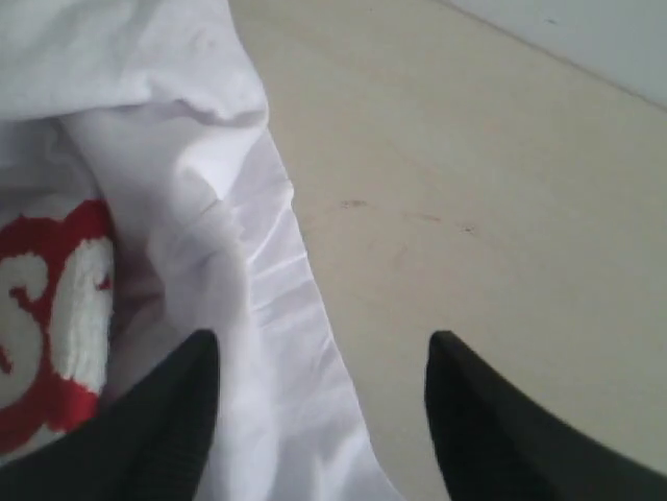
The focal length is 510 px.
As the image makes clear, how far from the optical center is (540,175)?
0.225 metres

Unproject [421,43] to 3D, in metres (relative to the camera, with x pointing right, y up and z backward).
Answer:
(0.042, 0.088, -0.244)

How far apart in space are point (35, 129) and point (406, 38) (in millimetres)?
163

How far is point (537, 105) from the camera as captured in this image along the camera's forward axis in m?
0.239

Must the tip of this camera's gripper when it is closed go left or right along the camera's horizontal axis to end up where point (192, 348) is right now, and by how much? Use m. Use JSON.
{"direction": "left", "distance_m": 0.027}

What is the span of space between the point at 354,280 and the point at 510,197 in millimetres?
78

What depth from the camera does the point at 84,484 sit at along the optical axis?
0.199ft

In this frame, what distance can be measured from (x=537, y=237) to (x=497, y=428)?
0.150 meters

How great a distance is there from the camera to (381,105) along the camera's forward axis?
0.228 m

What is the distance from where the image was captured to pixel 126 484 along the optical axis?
62 mm

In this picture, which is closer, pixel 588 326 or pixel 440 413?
pixel 440 413

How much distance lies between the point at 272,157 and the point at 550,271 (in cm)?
12.1

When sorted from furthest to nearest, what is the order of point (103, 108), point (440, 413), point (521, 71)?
1. point (521, 71)
2. point (103, 108)
3. point (440, 413)

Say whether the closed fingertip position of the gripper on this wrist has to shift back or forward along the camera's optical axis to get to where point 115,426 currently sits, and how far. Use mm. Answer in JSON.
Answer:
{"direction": "back", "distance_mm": 44}

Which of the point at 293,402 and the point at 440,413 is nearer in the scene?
the point at 440,413

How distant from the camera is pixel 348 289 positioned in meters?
0.195

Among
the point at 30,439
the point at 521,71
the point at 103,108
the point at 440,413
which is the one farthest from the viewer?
the point at 521,71

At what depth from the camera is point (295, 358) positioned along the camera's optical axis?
183mm

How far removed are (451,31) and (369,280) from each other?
133mm

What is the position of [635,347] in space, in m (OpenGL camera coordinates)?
(0.119, -0.046, -0.204)

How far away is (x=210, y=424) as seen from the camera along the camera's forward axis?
0.338ft

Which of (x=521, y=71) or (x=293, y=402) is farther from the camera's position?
(x=521, y=71)

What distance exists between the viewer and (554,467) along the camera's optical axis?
0.221 ft

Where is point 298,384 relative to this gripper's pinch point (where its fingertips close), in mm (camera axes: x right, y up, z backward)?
(-11, -22, -60)

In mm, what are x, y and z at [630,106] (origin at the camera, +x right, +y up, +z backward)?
(141, 57, -245)

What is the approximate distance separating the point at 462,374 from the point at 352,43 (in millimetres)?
184

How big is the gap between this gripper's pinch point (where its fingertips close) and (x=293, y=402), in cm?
6.5
